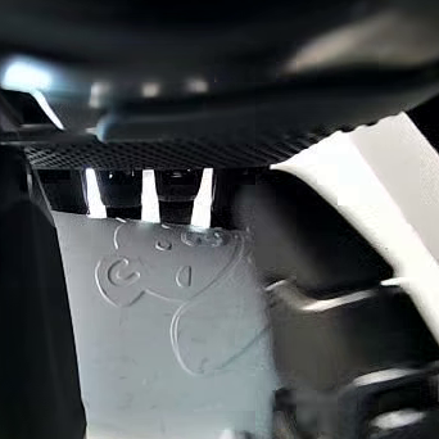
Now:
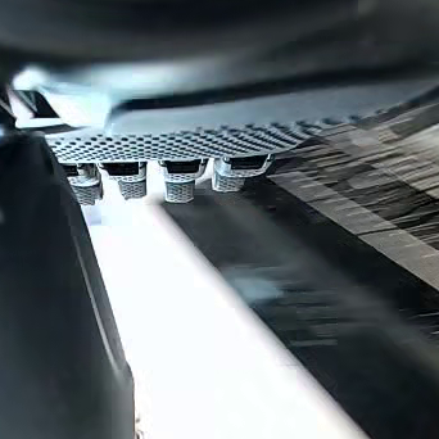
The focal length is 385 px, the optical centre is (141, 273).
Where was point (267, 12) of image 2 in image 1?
on the gripper
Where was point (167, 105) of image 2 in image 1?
on the gripper
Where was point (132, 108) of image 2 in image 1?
on the gripper
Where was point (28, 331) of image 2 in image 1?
on the gripper
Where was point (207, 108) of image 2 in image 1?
on the gripper
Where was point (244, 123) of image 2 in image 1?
on the gripper
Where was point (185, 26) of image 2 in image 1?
on the gripper
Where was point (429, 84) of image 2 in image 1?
on the gripper
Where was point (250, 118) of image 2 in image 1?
on the gripper
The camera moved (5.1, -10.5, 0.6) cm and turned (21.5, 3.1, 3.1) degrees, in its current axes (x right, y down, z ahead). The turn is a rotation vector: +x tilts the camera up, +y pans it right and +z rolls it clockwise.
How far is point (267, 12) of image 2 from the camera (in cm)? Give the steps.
Same point in image 1: it moves with the camera, so can't triangulate
Depth by eye: about 4.2 cm
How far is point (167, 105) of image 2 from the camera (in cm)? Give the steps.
Same point in image 1: it moves with the camera, so can't triangulate
Depth by eye: about 5.6 cm
